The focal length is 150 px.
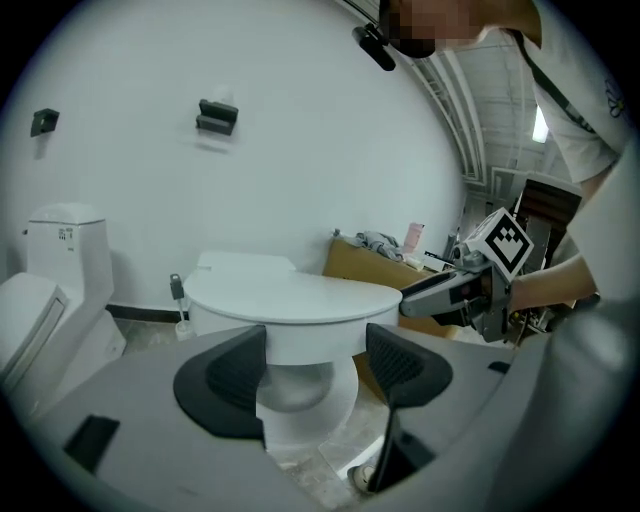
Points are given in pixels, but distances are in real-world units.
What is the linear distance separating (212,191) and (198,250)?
0.298 metres

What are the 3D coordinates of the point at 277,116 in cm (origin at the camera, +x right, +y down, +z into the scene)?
(-20.3, -70.0, 60.1)

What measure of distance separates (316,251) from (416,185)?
4.455 feet

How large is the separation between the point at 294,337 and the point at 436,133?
2585mm

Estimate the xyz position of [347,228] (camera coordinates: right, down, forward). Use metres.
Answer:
(0.219, -0.179, 1.073)

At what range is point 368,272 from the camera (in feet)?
2.461

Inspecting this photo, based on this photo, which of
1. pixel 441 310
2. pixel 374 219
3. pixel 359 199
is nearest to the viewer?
pixel 441 310

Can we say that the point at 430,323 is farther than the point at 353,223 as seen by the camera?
No

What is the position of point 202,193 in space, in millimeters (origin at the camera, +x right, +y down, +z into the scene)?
(-530, -276, 571)

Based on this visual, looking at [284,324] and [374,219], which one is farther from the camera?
[374,219]

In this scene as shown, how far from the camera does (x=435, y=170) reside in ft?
5.051

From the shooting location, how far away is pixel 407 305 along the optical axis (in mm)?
163

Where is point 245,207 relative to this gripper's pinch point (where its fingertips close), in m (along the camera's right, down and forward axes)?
(-0.367, -0.282, 0.586)

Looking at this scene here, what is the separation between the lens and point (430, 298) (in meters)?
0.147

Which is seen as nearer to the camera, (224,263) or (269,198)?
(224,263)

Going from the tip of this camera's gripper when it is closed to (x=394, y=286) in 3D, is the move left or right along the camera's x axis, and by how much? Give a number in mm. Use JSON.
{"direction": "right", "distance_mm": 336}

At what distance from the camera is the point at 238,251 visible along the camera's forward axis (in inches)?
29.47

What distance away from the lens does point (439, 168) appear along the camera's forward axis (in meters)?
1.593

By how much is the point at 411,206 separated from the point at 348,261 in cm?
115.7

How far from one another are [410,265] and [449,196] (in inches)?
98.10

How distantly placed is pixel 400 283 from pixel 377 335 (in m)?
0.627

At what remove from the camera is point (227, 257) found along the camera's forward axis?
58.3cm

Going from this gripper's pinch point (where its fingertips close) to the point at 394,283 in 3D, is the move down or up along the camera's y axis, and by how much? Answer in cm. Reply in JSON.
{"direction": "down", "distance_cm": 8.3}

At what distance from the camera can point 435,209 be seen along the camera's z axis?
1.827 meters

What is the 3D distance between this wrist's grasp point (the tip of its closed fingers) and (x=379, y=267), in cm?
65.8

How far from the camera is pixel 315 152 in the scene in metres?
0.769

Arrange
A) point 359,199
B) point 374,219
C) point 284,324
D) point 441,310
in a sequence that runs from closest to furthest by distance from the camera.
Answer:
point 284,324 → point 441,310 → point 359,199 → point 374,219
